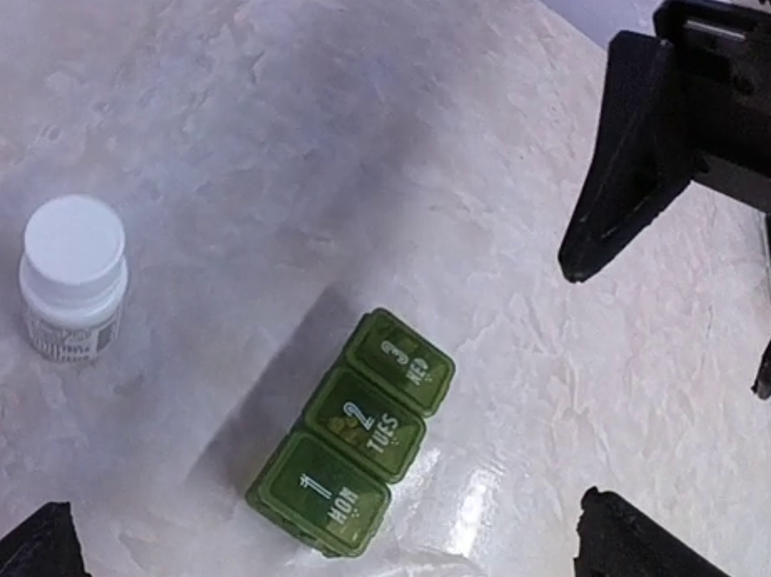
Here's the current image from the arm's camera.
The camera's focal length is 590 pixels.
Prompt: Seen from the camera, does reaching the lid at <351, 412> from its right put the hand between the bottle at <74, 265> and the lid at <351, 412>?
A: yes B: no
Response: B

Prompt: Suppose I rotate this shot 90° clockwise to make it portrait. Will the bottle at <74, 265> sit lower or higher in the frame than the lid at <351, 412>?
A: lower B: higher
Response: B

